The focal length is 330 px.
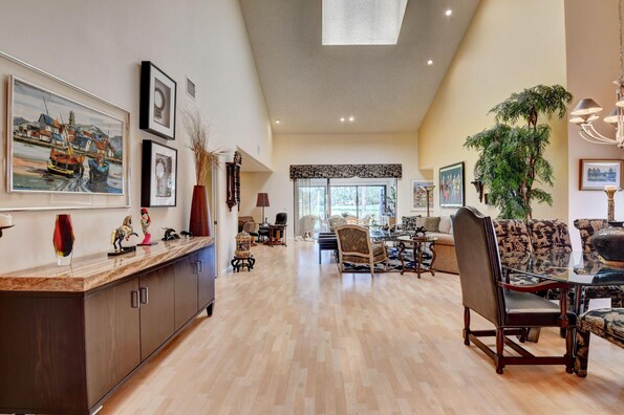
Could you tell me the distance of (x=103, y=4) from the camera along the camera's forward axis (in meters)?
2.48

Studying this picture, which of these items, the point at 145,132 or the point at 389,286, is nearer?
the point at 145,132

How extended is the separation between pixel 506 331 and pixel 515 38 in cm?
488

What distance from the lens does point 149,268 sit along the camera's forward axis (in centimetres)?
231

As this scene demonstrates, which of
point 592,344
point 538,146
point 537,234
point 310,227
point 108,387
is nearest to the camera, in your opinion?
point 108,387

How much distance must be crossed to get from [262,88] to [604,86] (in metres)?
7.03

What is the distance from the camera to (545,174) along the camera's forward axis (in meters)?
4.29

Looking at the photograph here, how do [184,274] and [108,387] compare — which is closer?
[108,387]

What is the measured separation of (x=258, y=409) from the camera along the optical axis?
198 centimetres

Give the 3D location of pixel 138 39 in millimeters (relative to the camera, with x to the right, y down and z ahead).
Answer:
(-1584, -1543, 3007)

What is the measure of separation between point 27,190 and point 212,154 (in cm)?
273

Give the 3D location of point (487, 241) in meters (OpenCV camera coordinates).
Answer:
(1.24, 0.24, 2.30)

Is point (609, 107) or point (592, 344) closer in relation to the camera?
point (592, 344)

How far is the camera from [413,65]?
786 centimetres

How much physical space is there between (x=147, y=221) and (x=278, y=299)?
2.01m

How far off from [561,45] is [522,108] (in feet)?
3.46

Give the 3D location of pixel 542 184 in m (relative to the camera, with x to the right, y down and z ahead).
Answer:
(3.39, -0.33, 4.74)

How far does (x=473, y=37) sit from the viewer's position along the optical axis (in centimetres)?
675

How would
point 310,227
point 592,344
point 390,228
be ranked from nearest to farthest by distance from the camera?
point 592,344, point 390,228, point 310,227

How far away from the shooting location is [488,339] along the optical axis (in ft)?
9.71

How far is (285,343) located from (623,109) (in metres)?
4.33

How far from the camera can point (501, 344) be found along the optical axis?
2.34 meters

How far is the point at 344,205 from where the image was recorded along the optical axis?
441 inches
